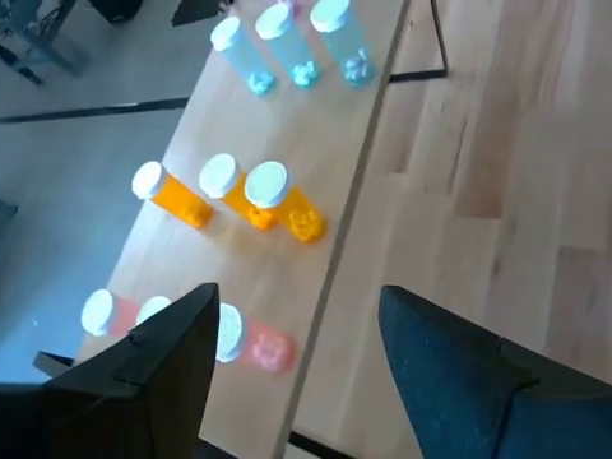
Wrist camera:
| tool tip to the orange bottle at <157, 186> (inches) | 7.8 |
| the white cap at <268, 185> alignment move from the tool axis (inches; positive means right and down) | -0.4, -0.1 |
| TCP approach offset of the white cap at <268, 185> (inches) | 4.9 |
